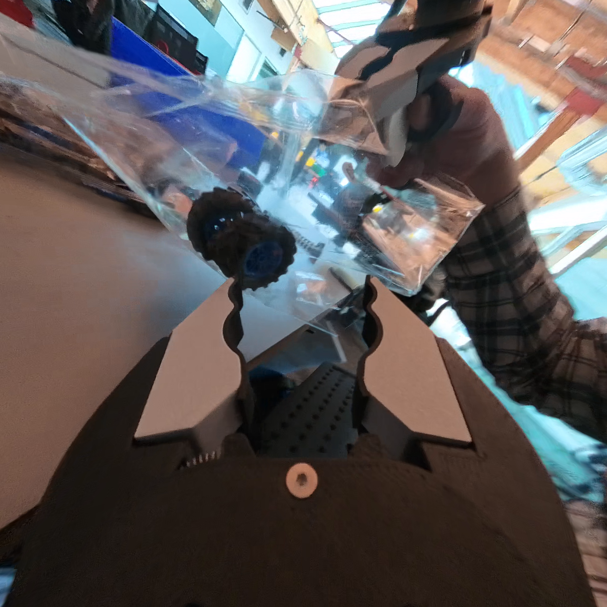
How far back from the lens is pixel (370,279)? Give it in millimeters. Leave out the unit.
126
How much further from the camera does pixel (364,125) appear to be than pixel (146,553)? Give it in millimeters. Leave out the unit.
112
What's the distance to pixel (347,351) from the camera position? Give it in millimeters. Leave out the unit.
1756
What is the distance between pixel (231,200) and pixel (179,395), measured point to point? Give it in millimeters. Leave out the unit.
98
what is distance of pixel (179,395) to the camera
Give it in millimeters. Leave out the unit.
69
